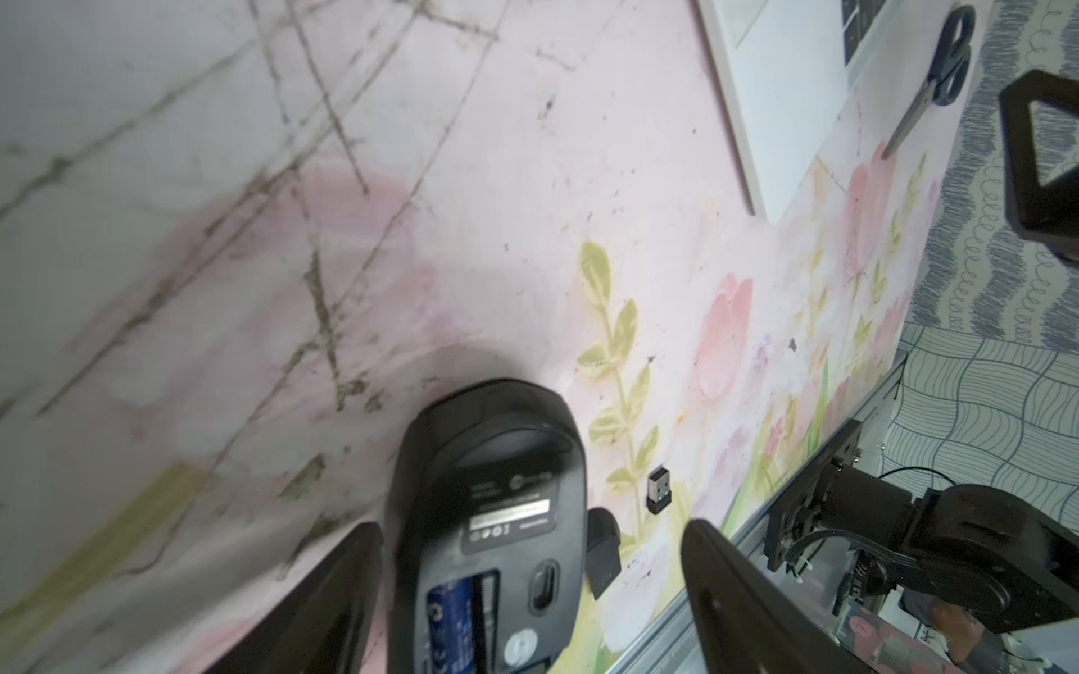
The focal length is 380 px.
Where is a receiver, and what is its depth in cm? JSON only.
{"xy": [659, 488], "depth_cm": 19.6}
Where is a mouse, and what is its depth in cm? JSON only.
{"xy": [495, 526], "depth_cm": 9.6}
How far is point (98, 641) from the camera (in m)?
0.078
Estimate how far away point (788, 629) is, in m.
0.062
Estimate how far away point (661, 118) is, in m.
0.139
